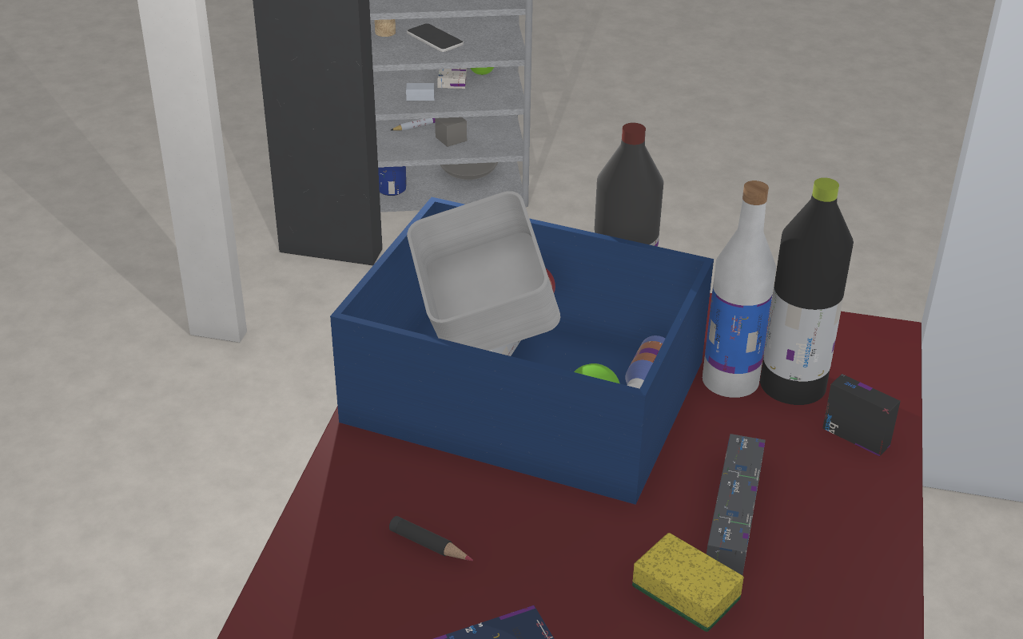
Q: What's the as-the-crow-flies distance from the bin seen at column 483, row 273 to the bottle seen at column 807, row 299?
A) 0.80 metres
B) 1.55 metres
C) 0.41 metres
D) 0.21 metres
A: C
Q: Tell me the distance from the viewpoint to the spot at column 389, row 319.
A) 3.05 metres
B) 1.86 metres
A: B
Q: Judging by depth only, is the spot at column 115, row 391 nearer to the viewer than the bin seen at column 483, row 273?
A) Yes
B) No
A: B
